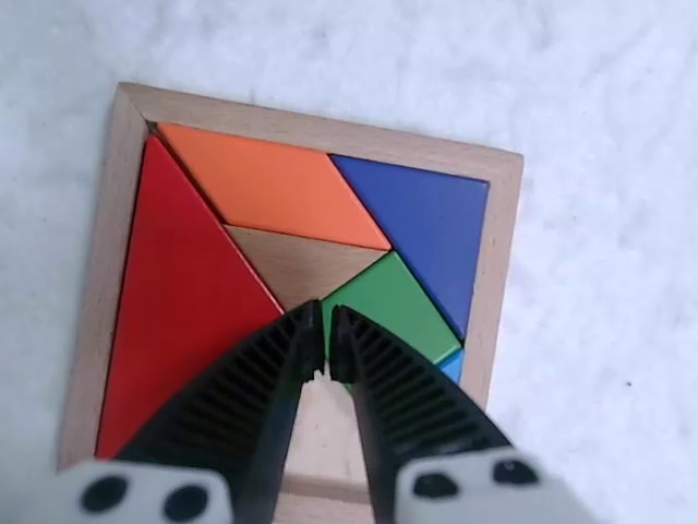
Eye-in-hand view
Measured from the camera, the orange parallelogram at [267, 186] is 143 mm away.
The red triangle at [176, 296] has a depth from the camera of 143 mm.
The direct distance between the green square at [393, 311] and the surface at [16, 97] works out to 130 mm.
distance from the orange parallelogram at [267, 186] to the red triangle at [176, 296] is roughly 41 mm
